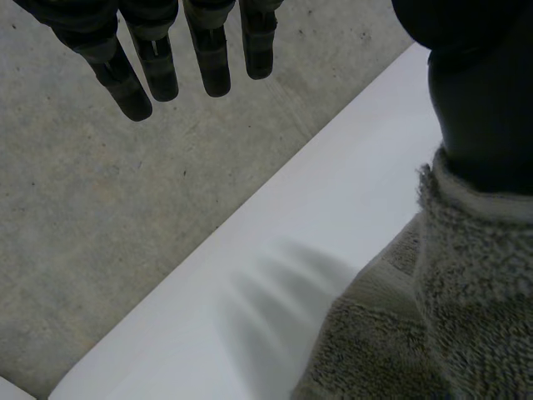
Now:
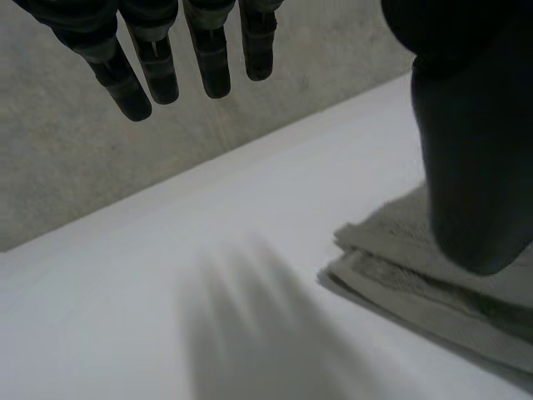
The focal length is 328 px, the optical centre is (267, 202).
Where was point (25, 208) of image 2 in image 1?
[106, 280]
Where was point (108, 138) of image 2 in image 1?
[178, 163]
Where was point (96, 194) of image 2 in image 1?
[181, 236]
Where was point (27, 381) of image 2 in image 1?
out of view
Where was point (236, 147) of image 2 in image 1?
[317, 131]
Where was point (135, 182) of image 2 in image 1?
[221, 207]
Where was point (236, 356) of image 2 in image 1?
out of view
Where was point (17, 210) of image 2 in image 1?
[98, 285]
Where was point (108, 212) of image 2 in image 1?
[206, 250]
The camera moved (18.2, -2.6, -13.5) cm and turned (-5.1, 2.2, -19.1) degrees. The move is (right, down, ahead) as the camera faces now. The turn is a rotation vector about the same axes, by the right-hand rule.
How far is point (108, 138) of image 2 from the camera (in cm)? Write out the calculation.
Same point in image 1: (178, 163)
Lens distortion: small
Without the rotation = (178, 163) rotated by (5.1, -2.2, 19.1) degrees = (186, 103)
Shift in x = 186 − 108 = 78 px
Pixels from centre = 186 − 267 = -81 px
Depth = (focal length × move right − pixels from centre × move ahead) / shift = (328 × 18.2 − (-81) × (-13.5)) / 78 = (5969.6 − 1093.5) / 78 = 4876.1 / 78 = 62.5 cm
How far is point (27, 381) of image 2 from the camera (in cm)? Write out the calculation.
Same point in image 1: out of view, so can't triangulate
Depth ≈ 27.4 cm
